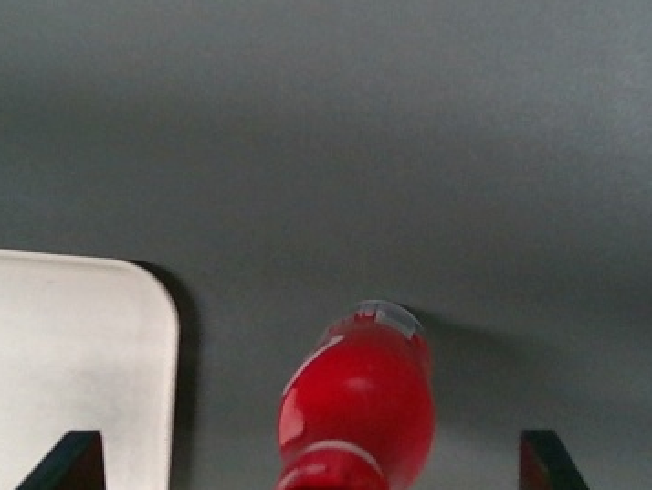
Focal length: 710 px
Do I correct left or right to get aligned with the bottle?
right
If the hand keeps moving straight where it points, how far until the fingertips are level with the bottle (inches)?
1.9 inches
